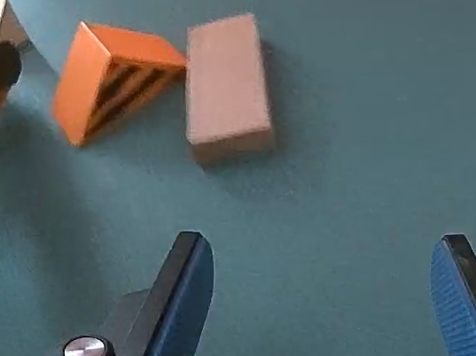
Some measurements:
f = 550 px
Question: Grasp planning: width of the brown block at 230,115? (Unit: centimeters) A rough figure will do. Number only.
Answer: 3

